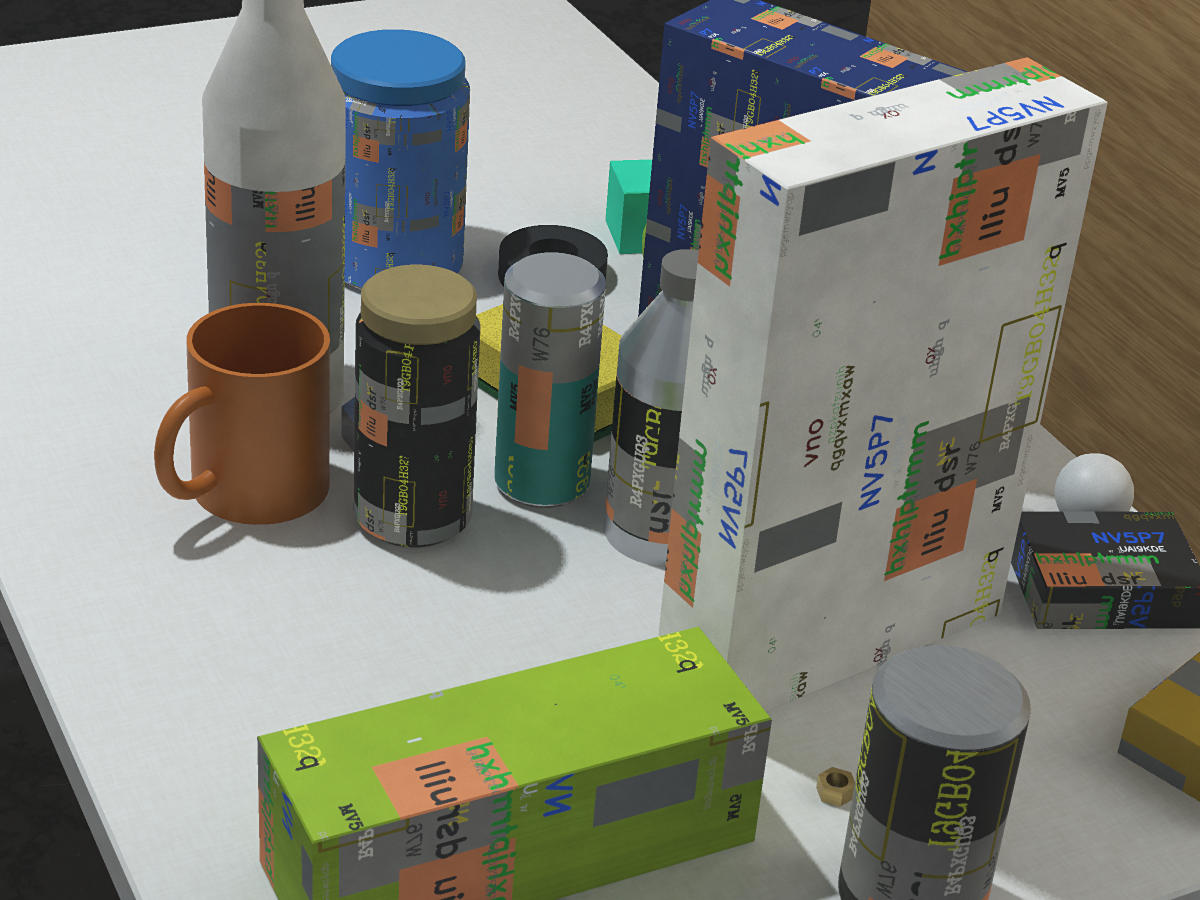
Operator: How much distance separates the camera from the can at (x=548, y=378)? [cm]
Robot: Roughly 120 cm from the viewpoint.
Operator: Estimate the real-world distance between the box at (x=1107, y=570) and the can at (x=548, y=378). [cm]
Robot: About 31 cm apart.
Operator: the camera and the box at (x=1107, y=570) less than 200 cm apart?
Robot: Yes
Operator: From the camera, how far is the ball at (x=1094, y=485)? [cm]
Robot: Somewhere near 124 cm.
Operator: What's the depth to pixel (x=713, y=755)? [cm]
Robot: Roughly 100 cm from the viewpoint.
